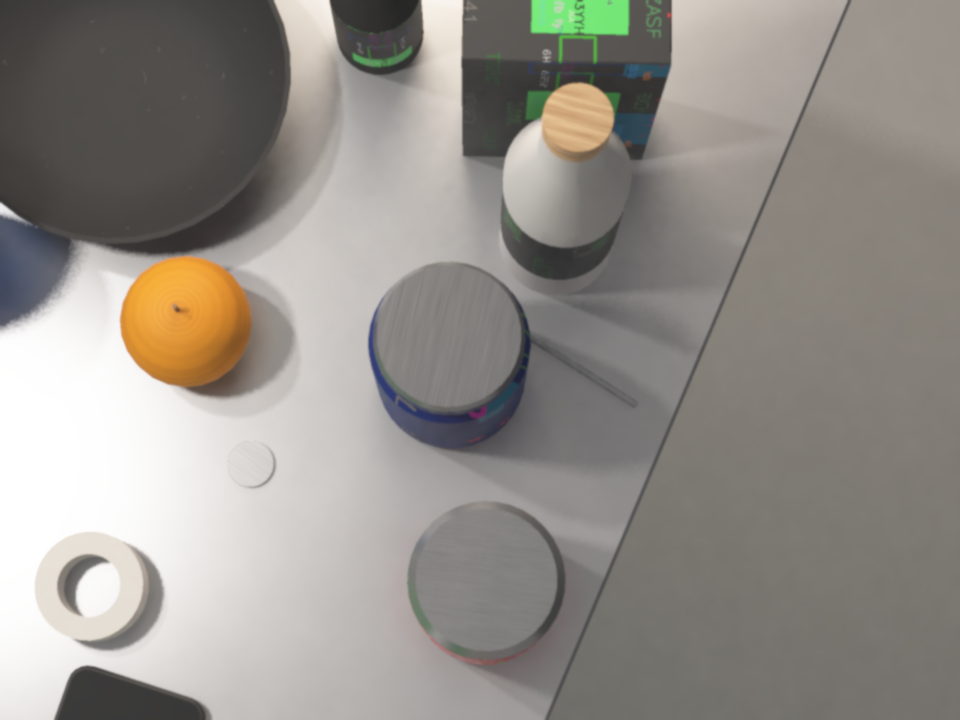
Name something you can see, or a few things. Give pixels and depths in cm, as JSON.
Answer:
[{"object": "bottle", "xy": [564, 193], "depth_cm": 92.1}]

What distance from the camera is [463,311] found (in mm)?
964

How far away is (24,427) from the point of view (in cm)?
107.5

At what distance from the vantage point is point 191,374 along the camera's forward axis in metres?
1.035

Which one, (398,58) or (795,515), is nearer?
(398,58)

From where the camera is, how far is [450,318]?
3.160 feet

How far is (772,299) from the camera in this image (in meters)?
1.889

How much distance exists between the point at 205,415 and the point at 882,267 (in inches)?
38.35

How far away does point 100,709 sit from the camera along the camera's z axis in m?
1.042

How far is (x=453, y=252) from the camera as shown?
109.2 cm

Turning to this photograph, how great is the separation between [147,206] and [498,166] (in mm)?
188

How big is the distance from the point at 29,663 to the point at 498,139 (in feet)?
1.191

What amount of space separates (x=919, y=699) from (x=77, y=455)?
3.280 feet

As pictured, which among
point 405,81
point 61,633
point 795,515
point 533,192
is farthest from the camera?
point 795,515

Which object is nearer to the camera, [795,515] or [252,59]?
[252,59]

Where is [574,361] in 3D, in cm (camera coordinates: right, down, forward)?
(5.0, 0.1, 108.0)

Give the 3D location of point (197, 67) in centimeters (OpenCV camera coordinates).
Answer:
(-15.2, -15.8, 110.4)

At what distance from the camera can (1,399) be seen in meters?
1.077
